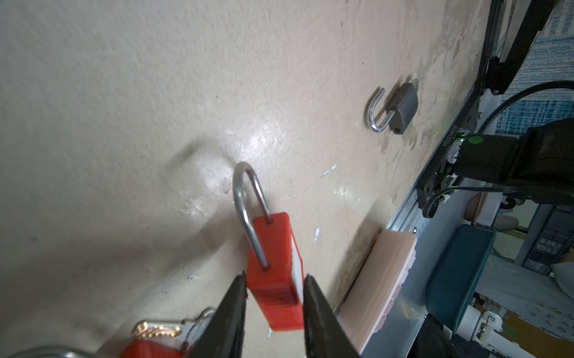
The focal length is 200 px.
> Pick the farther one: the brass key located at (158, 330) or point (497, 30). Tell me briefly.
I'd go with point (497, 30).
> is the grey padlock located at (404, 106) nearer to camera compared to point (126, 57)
No
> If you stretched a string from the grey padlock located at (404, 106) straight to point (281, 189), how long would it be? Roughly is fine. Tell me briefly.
approx 133 mm
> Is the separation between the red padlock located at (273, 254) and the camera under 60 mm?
No
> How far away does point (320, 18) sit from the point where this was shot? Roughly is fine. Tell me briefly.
Somewhere near 112 mm.
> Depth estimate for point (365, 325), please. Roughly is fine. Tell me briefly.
Estimated at 181 mm.
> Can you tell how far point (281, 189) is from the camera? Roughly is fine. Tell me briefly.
About 126 mm.
